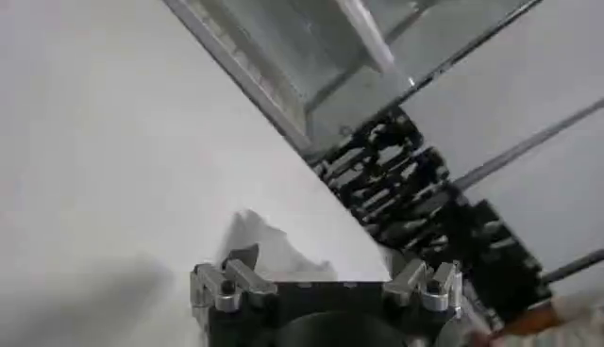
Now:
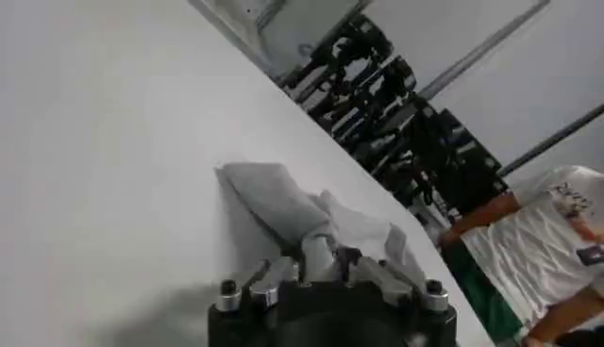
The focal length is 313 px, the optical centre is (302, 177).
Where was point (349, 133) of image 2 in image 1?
[380, 211]
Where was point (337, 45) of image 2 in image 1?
[374, 131]
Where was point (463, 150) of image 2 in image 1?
[499, 245]
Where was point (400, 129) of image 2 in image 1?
[432, 215]
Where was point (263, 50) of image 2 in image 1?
[307, 129]
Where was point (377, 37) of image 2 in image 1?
[410, 128]
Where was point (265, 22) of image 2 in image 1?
[314, 105]
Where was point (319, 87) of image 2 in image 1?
[352, 166]
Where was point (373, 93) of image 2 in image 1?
[405, 178]
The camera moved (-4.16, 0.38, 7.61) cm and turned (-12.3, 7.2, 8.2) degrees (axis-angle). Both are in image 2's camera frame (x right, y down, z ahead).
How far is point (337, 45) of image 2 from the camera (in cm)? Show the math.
Match in image 1: (374, 131)
Lens distortion: small
Without the rotation = (374, 131) rotated by (12.3, -7.2, -8.2) degrees = (324, 53)
Parallax in x = 324 - 337 = -13 px
Pixels from centre = 324 - 302 = 22 px
Depth = (focal length · move right - pixels from centre · move ahead) / parallax = (313 · (-4.16) - 22 · 7.61) / (-13) = (-1302.08 - 167.42) / (-13) = -1469.5 / (-13) = 113.0 cm
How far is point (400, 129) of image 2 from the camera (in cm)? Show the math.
Match in image 1: (432, 215)
Lens distortion: small
Without the rotation = (432, 215) rotated by (12.3, -7.2, -8.2) degrees = (387, 132)
Parallax in x = 387 - 400 = -13 px
Pixels from centre = 387 - 302 = 85 px
Depth = (focal length · move right - pixels from centre · move ahead) / parallax = (313 · (-4.16) - 85 · 7.61) / (-13) = (-1302.08 - 646.85) / (-13) = -1948.93 / (-13) = 149.9 cm
